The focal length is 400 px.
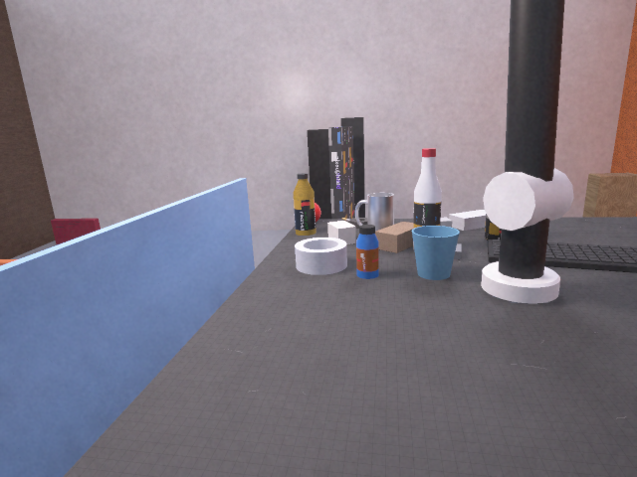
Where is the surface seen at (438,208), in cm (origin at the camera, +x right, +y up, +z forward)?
(26.7, 6.8, 88.0)

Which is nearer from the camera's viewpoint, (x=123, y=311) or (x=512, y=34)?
(x=512, y=34)

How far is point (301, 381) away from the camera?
467mm

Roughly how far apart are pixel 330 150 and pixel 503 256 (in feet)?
5.450

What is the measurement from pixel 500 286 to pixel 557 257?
23.0 cm

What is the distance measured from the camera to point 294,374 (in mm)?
481

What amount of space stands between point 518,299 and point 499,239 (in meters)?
0.318

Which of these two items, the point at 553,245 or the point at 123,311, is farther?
the point at 553,245

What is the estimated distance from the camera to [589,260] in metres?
0.768

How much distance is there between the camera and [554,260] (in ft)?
2.554

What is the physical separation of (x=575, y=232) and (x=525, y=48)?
2.053 feet

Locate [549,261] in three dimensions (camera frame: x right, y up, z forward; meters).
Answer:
(0.457, -0.046, 0.781)

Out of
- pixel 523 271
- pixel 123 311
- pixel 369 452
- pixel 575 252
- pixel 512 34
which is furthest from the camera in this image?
pixel 575 252

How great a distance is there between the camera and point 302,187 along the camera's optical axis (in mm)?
1068

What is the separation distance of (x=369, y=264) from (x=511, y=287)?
246 mm

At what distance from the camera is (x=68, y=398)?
0.581 meters

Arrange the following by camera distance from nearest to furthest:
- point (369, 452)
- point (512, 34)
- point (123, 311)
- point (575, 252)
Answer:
point (369, 452) → point (512, 34) → point (123, 311) → point (575, 252)

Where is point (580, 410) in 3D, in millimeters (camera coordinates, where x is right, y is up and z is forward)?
(265, -174, 399)

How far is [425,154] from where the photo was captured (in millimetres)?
861

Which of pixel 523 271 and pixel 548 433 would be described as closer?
pixel 548 433

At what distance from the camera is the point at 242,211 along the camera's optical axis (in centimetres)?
127.2

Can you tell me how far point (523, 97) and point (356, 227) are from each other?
0.620 metres

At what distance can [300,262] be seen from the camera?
816mm
